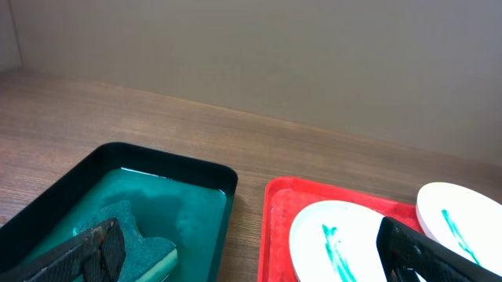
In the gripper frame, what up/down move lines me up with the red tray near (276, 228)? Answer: Shift 16.7 centimeters down.
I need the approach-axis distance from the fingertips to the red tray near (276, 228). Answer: That'd be 16.9 centimeters.
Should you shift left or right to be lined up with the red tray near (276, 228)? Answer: Easy: right.
